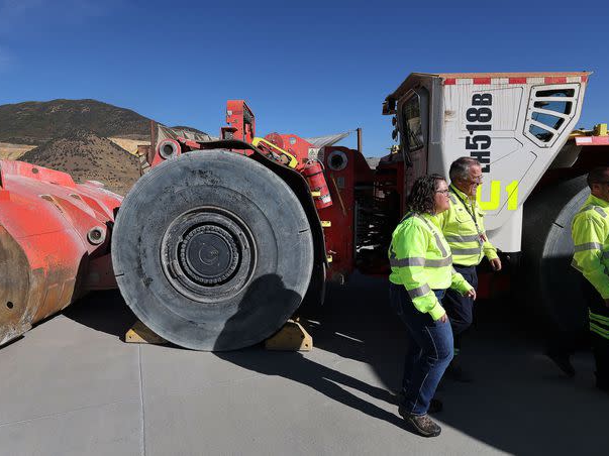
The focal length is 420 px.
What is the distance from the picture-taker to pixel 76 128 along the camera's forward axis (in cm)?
5077

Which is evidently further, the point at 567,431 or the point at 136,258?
the point at 136,258

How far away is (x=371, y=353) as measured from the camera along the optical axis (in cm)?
347

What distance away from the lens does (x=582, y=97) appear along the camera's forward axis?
10.5 feet

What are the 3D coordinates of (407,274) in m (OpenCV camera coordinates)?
(0.53, 0.24, 2.21)

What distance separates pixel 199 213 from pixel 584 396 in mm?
2966

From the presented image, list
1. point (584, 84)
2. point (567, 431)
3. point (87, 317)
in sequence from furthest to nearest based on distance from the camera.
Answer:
1. point (87, 317)
2. point (584, 84)
3. point (567, 431)

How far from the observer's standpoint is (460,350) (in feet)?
11.2

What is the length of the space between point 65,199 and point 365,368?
10.6 feet

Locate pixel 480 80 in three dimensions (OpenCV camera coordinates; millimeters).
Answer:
(1287, -1088, 3165)

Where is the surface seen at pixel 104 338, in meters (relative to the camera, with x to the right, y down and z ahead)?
(-1.80, 0.99, 3.70)

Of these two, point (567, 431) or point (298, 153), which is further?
point (298, 153)

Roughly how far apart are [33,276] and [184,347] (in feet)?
4.21

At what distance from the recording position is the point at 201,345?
3.34 meters

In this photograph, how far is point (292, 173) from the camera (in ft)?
11.5

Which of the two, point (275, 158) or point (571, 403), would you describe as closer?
point (571, 403)

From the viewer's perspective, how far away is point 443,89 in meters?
3.18

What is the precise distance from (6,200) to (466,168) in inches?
142

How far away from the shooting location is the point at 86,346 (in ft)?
11.5

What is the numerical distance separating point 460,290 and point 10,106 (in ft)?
247

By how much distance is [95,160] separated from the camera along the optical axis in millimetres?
16428

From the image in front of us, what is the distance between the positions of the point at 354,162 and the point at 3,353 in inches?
133

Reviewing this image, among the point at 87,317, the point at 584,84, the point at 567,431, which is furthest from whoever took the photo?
the point at 87,317
